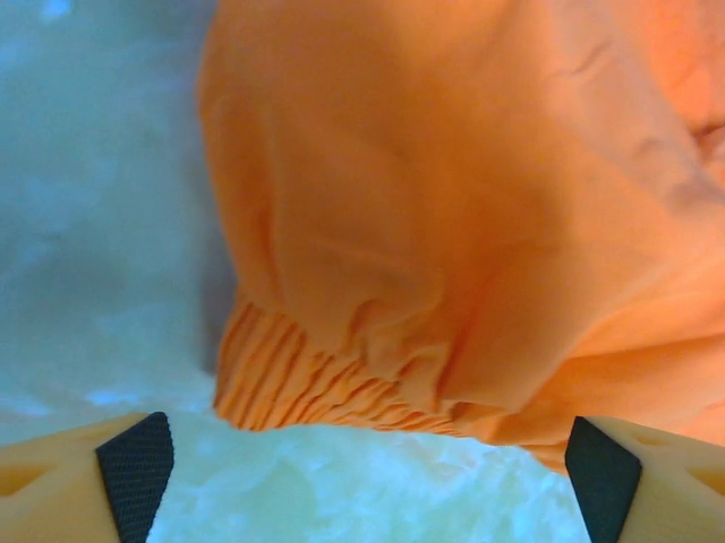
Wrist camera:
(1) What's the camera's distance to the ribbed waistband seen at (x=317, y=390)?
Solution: about 131 millimeters
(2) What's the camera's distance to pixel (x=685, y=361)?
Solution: about 140 millimeters
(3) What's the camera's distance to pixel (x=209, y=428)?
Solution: about 143 millimeters
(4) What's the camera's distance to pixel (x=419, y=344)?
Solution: about 122 millimeters
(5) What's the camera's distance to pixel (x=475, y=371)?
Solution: about 121 millimeters
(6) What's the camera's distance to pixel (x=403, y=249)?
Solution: about 119 millimeters
